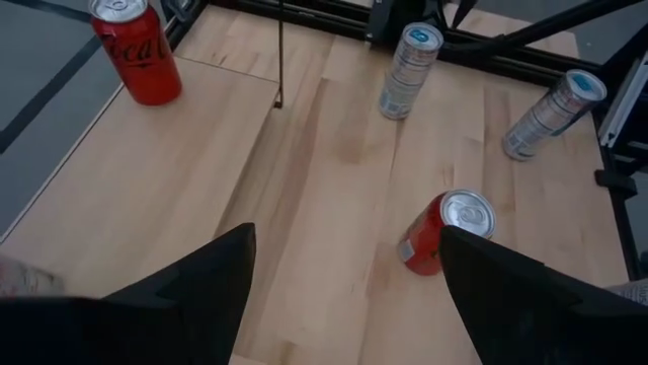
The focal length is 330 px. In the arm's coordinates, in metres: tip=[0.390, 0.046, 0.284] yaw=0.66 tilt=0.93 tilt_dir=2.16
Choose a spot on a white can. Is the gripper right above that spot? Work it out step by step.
White can: at (421, 39)
Going straight down, the gripper lands at: (310, 351)
Gap right in the image ≈ 0.123 m
Gap up in the image ≈ 0.339 m
Image right, in the arm's axes = (cos(yaw), sin(yaw)) = (cos(0.66), sin(0.66)) = (0.790, 0.613)
Image up, in the arm's axes = (-sin(yaw), cos(yaw)) = (-0.613, 0.790)
Move = gap right · image right + gap up · image up = 0.123 · (0.790, 0.613) + 0.339 · (-0.613, 0.790) = (-0.111, 0.343) m
New position = tip + move = (0.390, 0.046) + (-0.111, 0.343) = (0.279, 0.389) m
Distance to move = √((-0.111)² + 0.343²) = 0.361 m
Lined up (within 0.02 m)? 0.361 ≥ 0.02, so no
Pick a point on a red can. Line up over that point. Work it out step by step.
Red can: at (129, 31)
Going straight down, the gripper lands at: (310, 351)
Gap right in the image ≈ -0.204 m
Gap up in the image ≈ 0.270 m
Image right, in the arm's axes = (cos(yaw), sin(yaw)) = (cos(0.66), sin(0.66)) = (0.790, 0.613)
Image up, in the arm's axes = (-sin(yaw), cos(yaw)) = (-0.613, 0.790)
Move = gap right · image right + gap up · image up = -0.204 · (0.790, 0.613) + 0.270 · (-0.613, 0.790) = (-0.327, 0.088) m
New position = tip + move = (0.390, 0.046) + (-0.327, 0.088) = (0.063, 0.134) m
Distance to move = √((-0.327)² + 0.088²) = 0.339 m
Lined up before moving (within 0.02 m)? 0.339 ≥ 0.02, so no
